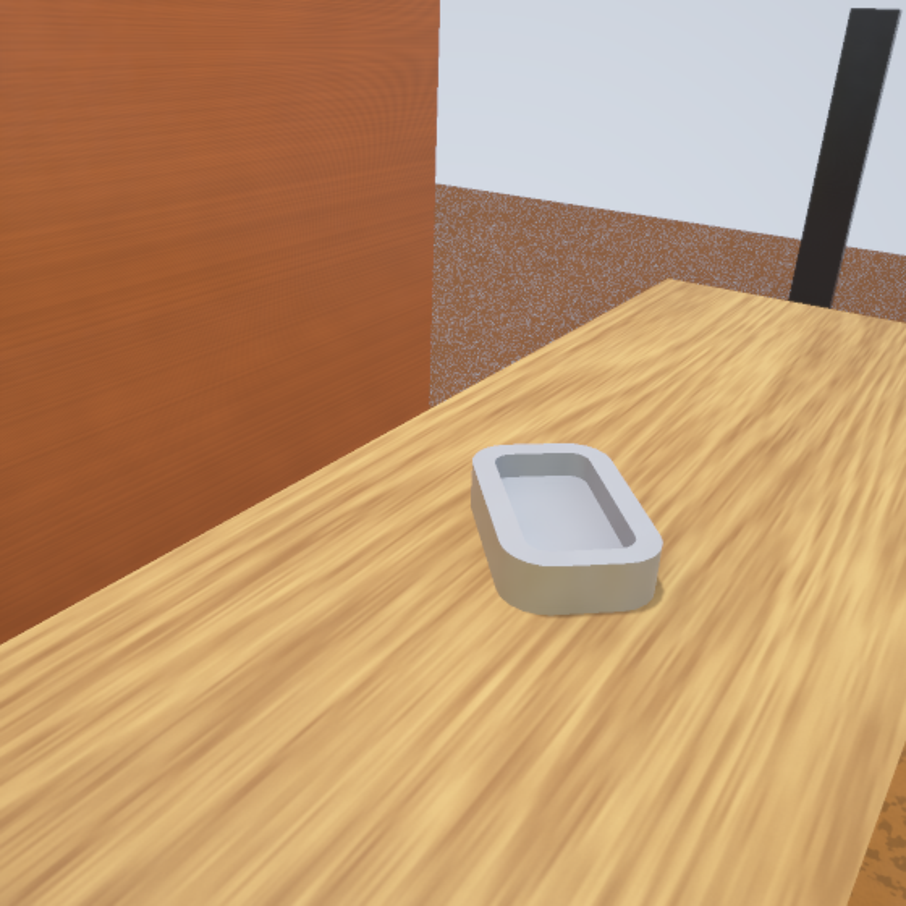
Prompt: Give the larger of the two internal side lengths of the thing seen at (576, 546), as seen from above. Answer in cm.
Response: 7 cm

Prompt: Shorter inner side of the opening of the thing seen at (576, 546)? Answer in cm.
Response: 4 cm

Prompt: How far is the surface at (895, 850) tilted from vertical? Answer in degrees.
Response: 0 deg

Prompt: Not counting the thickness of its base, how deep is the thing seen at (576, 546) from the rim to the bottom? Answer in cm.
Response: 1 cm

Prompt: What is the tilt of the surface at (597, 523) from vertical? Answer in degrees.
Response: 89 deg

